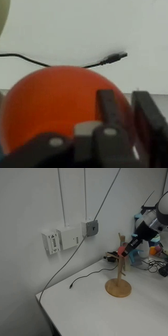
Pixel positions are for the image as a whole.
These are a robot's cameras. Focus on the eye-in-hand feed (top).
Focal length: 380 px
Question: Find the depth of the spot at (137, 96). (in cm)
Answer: 16.6 cm.

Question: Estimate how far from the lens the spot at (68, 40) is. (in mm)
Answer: 558 mm.

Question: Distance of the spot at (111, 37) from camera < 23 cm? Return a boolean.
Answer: False

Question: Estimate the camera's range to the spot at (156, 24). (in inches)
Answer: 22.0 in.

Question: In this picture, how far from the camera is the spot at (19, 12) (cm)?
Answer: 49.8 cm.

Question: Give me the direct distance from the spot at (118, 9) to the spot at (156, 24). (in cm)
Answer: 6.8 cm.

